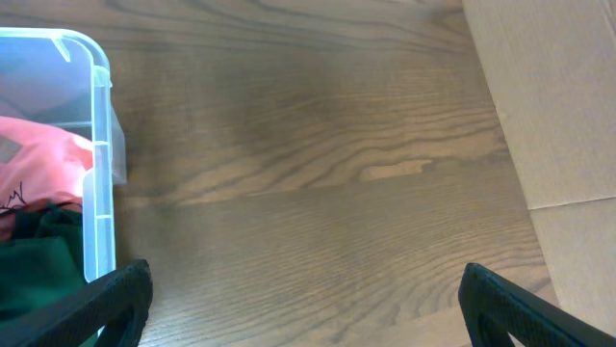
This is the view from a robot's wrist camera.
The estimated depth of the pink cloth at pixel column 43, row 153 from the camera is 29 centimeters.
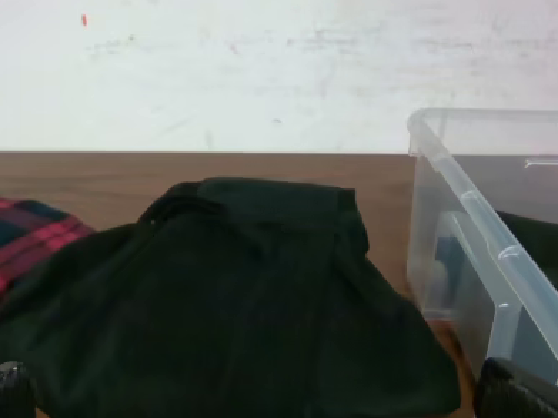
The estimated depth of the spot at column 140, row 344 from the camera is 26 centimeters.
